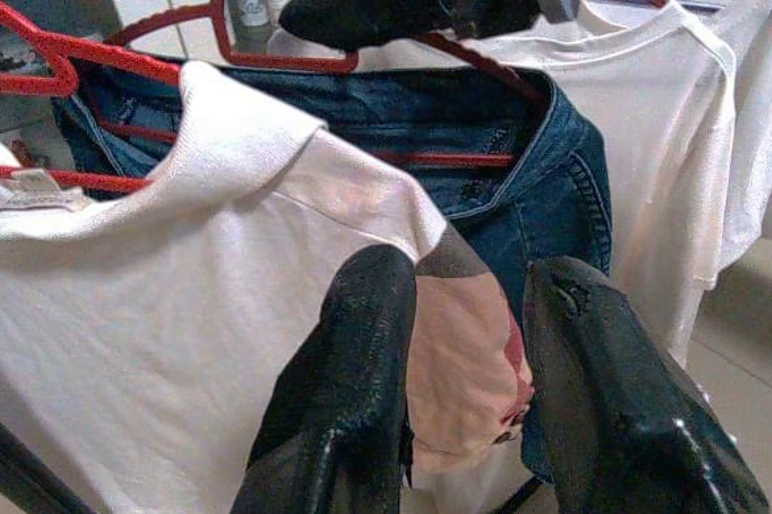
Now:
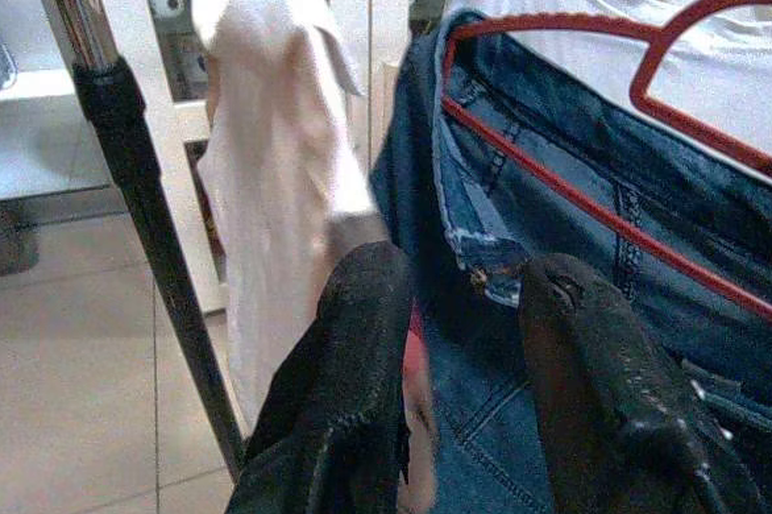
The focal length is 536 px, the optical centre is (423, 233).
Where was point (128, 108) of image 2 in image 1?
out of view
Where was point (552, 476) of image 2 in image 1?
on the gripper
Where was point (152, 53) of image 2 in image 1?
out of view
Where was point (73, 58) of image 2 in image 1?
out of view
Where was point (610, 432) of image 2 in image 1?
on the gripper
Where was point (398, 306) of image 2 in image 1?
on the gripper
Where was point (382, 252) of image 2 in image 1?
on the gripper
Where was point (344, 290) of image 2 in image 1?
on the gripper
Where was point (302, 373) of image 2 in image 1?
on the gripper
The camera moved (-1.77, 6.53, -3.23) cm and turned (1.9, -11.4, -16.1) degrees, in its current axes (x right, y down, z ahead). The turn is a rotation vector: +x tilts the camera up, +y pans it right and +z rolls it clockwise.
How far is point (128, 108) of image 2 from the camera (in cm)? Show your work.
In image 1: out of view, so can't triangulate
Depth by eye ≈ 30.8 cm
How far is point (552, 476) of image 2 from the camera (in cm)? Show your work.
In image 1: it moves with the camera, so can't triangulate
Depth by eye ≈ 7.6 cm
